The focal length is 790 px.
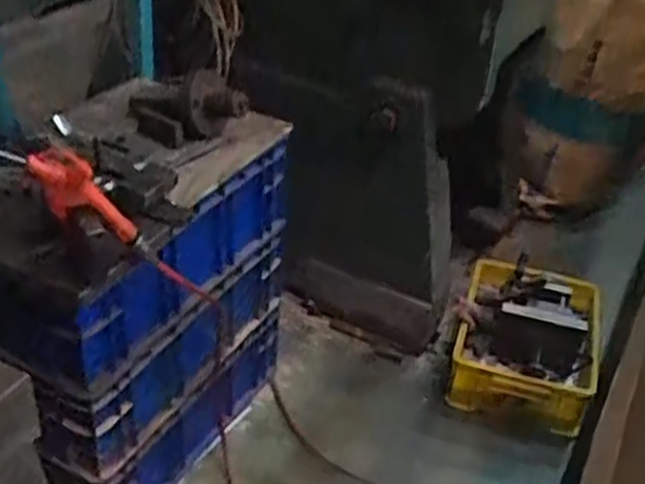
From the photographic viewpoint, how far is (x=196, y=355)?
115.7 cm

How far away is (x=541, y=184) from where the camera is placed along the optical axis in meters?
1.72

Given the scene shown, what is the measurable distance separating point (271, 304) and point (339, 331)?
0.906 ft

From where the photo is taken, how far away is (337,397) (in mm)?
1469

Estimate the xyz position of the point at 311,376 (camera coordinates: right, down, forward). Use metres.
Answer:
(-0.020, 0.253, 1.487)

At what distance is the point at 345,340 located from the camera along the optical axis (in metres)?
1.58

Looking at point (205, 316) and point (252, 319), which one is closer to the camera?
point (205, 316)

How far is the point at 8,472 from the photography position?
1.934 feet

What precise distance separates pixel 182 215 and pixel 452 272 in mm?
814

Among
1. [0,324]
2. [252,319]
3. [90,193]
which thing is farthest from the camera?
[252,319]

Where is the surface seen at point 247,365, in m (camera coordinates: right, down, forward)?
(-0.126, 0.207, 1.338)

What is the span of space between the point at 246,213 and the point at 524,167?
0.75 meters

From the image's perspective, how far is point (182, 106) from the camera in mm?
1029

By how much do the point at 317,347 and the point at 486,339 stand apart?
1.070 feet

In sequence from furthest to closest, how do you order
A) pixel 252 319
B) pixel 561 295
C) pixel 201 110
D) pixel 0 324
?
pixel 561 295 > pixel 252 319 > pixel 201 110 > pixel 0 324

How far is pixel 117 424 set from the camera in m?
1.05

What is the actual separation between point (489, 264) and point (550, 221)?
0.25 meters

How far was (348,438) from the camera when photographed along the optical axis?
138.9cm

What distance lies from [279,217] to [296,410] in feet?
1.13

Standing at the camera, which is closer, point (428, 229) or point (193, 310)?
point (193, 310)

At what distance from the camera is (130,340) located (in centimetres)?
98.6

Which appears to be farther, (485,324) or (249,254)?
(485,324)

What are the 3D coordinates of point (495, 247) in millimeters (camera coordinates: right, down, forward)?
(393, 13, 1781)
